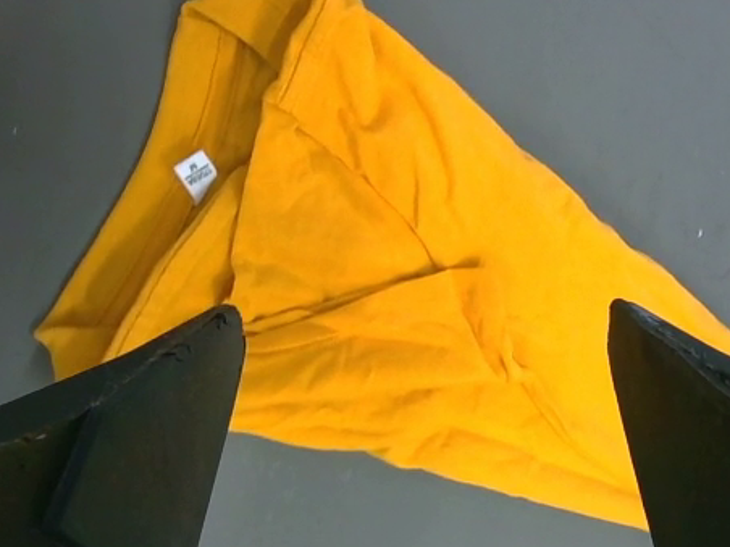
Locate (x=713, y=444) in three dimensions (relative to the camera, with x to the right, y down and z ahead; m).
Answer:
(0.052, 0.026, 0.091)

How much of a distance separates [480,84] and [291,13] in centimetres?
11.7

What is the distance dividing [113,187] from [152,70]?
1.95 inches

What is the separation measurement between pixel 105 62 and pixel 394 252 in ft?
0.468

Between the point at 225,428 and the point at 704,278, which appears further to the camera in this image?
the point at 704,278

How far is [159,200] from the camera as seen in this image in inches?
10.01

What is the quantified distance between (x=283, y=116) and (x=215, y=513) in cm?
17.4

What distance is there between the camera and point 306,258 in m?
0.272

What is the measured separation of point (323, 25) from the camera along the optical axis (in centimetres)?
24.3

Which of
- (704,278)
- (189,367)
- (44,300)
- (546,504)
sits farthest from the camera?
(704,278)

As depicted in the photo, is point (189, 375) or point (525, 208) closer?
point (189, 375)

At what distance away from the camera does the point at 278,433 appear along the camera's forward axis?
28.3 centimetres

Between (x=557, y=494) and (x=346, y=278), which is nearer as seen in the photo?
(x=346, y=278)

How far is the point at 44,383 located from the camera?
249mm

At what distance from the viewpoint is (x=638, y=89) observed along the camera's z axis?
391mm

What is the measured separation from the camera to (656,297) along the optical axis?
1.273 feet

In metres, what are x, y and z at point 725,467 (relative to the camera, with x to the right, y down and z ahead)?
(0.052, 0.028, 0.087)

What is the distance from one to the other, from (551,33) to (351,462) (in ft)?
0.857

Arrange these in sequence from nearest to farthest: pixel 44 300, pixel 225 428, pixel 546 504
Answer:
1. pixel 225 428
2. pixel 44 300
3. pixel 546 504

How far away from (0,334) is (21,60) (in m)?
0.100

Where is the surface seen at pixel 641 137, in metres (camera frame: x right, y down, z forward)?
(0.182, -0.089, 0.396)

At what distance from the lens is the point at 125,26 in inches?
9.77

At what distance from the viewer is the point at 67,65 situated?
0.241 m
